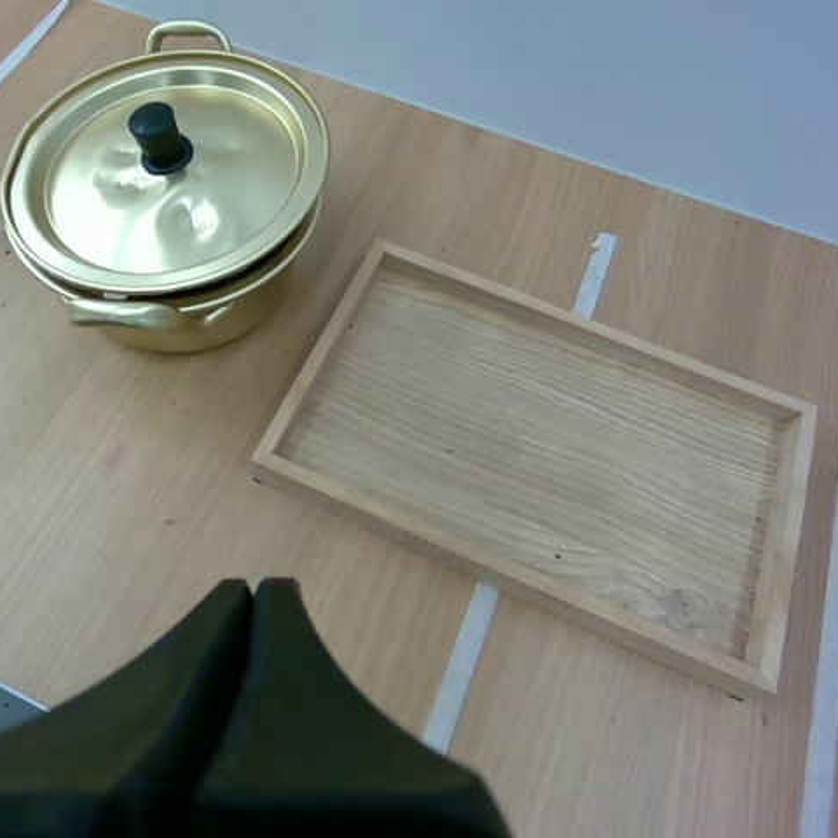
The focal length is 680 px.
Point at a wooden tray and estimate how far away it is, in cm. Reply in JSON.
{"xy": [611, 479], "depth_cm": 35.5}
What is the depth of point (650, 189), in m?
0.459
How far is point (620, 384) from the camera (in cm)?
37.9
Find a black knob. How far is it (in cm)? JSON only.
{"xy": [164, 149], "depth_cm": 33.2}
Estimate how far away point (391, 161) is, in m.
0.463
